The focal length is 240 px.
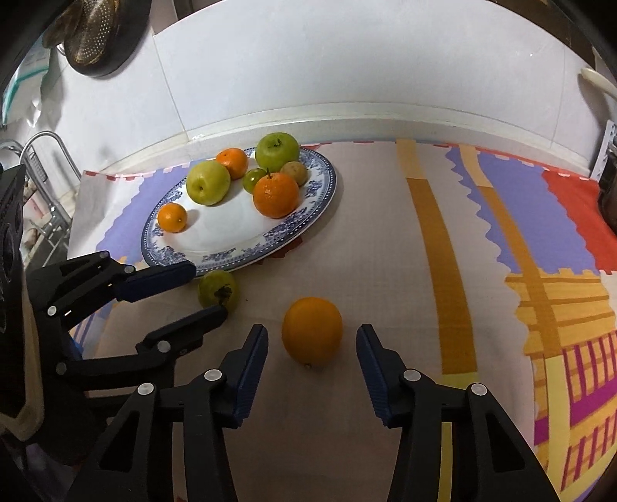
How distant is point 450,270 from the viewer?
0.493ft

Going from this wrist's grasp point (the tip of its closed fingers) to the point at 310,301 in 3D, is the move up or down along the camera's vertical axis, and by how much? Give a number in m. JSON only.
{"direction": "up", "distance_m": 0.018}

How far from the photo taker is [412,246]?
0.553 ft

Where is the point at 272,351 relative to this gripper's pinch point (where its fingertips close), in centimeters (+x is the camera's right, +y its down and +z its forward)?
(-2.5, 1.5, 0.5)

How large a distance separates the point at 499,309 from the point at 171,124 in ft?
1.531

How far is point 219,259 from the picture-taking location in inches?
6.80

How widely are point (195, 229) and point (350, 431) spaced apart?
21.7cm

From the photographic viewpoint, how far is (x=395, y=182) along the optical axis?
0.221 m

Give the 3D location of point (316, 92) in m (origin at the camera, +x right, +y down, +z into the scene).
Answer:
(0.005, -0.216, 0.241)

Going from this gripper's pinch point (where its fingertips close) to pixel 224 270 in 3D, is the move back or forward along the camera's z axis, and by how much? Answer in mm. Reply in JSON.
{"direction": "forward", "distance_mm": 31}

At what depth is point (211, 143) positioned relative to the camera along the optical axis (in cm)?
29.8

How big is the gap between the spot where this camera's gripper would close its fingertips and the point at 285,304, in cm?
3.3

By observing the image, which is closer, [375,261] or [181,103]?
[375,261]

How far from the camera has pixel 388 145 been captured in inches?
10.07

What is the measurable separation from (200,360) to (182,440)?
0.057 meters

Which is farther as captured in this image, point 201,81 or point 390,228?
point 201,81

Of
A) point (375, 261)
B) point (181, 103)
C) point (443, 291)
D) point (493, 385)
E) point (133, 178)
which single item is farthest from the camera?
point (133, 178)

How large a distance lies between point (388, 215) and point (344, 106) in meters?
0.170

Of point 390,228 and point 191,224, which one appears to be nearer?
point 390,228

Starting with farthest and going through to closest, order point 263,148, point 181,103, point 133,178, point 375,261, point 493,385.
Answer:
1. point 133,178
2. point 181,103
3. point 263,148
4. point 375,261
5. point 493,385

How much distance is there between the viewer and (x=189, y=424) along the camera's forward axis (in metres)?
0.050

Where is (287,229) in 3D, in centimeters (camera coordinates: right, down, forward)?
(-1.9, -2.7, 17.9)

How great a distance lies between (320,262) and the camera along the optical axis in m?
0.171

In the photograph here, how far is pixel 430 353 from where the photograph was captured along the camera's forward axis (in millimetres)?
119

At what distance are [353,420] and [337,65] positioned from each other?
1.094ft

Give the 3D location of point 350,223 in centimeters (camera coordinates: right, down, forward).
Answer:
(3.2, -3.5, 19.2)

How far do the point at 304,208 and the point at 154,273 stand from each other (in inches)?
5.01
